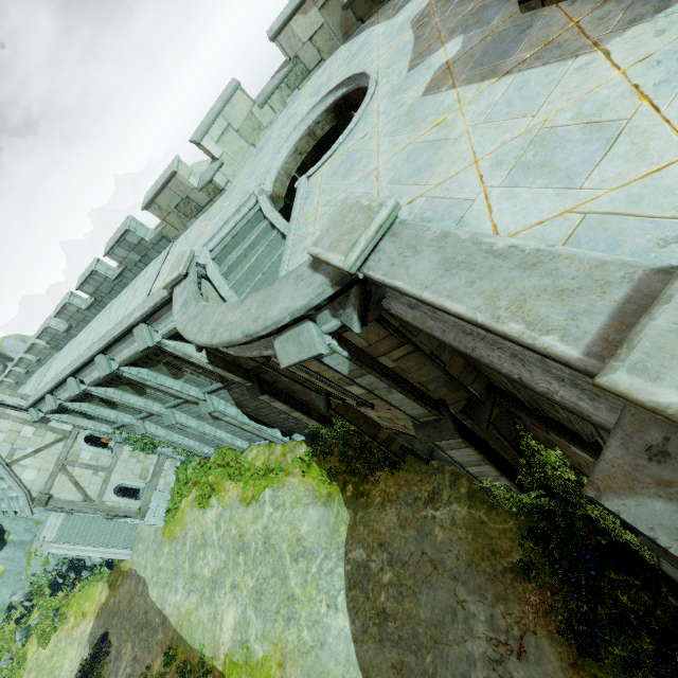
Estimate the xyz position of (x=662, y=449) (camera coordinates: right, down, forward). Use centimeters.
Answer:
(176, 60, 185)

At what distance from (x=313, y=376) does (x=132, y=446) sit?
69.2ft

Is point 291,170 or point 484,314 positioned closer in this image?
point 484,314

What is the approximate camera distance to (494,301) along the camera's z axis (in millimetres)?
2471

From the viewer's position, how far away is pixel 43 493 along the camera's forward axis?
62.8ft

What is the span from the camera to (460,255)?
2887mm

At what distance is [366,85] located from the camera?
7.28 meters

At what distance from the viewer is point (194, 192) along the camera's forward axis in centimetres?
1092

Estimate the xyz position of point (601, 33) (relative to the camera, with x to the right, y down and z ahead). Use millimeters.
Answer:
(2483, -2895, 3211)

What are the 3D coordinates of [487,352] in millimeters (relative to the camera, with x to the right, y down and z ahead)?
(1447, 129, 3295)

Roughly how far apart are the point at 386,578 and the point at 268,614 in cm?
585

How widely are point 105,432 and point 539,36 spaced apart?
1055 inches

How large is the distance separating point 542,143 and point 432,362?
138 inches

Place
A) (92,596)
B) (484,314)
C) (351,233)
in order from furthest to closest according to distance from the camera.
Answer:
1. (92,596)
2. (351,233)
3. (484,314)

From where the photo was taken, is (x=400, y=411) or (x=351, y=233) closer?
(x=351, y=233)

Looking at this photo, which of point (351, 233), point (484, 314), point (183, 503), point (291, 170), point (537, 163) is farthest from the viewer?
point (183, 503)

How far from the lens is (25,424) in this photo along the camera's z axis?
19500mm

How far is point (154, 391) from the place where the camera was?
16297 millimetres

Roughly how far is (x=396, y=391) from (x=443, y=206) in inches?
150

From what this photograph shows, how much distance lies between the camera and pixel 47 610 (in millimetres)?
27391

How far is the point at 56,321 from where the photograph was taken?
62.8ft

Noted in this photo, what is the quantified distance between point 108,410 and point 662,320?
22946 millimetres
